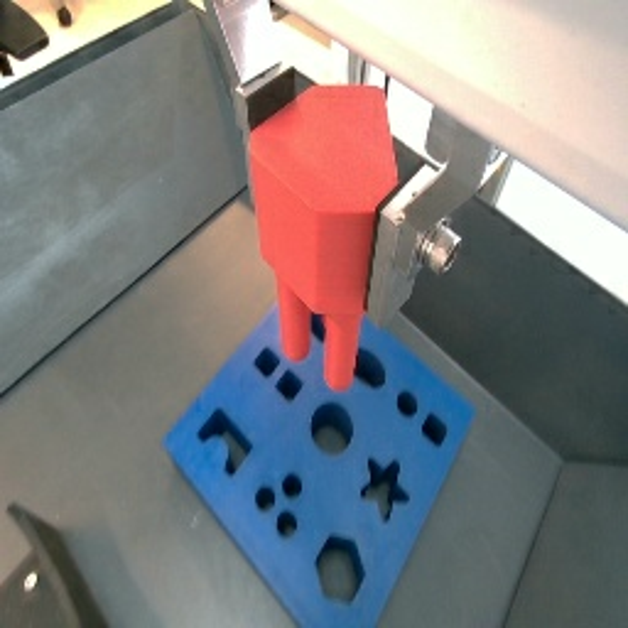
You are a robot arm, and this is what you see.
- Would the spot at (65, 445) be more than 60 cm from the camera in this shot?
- No.
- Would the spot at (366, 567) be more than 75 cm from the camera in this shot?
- No.
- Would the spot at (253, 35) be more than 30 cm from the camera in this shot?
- No.
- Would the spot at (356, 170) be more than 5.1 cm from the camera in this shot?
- Yes.
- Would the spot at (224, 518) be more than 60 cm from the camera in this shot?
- No.
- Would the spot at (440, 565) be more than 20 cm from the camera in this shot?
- Yes.
